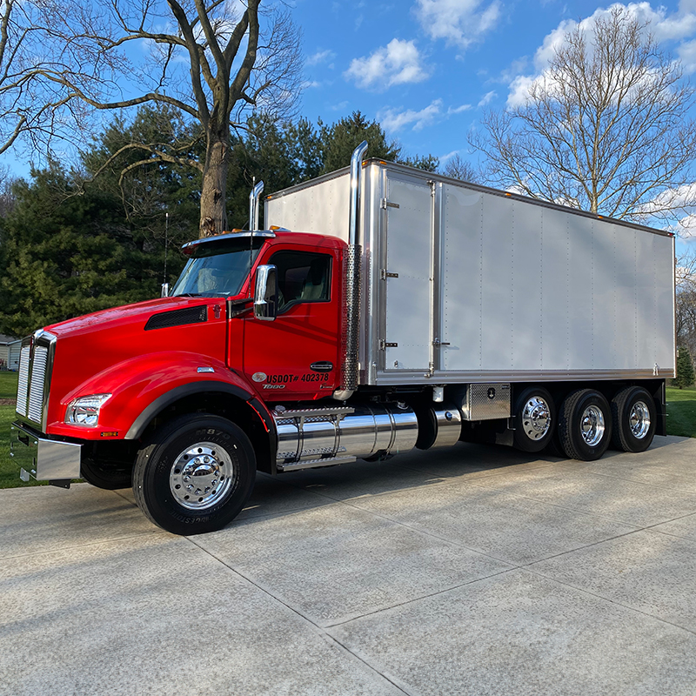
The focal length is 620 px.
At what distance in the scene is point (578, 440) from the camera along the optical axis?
8688 mm

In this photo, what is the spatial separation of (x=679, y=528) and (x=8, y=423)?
34.9 ft

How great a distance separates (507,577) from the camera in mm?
4273

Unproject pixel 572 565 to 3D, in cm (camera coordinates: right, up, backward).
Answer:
(164, -159, -452)

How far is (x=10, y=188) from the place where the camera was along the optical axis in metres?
24.6

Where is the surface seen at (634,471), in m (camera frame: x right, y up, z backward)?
(3.83, -1.65, -8.30)

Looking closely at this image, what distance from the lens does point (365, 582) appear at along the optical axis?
164 inches

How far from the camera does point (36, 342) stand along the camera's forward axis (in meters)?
5.49

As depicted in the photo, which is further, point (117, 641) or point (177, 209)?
point (177, 209)

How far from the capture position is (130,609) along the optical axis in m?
3.68

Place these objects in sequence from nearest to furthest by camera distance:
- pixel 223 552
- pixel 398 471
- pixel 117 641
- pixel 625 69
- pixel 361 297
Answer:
pixel 117 641, pixel 223 552, pixel 361 297, pixel 398 471, pixel 625 69

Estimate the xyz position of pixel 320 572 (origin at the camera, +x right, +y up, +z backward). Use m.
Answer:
(-0.19, -1.57, -4.35)

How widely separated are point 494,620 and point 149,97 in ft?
49.7

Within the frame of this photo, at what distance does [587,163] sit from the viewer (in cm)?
2381

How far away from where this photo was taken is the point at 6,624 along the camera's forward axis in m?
3.47

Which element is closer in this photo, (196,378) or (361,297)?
(196,378)

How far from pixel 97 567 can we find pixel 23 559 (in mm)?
605

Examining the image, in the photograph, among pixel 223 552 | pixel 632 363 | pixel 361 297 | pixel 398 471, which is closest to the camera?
pixel 223 552

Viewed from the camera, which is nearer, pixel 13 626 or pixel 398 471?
pixel 13 626

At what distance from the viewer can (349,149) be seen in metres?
23.9

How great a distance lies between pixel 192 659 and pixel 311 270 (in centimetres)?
404

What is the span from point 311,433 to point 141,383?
6.02 feet

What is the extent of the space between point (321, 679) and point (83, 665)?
3.84ft
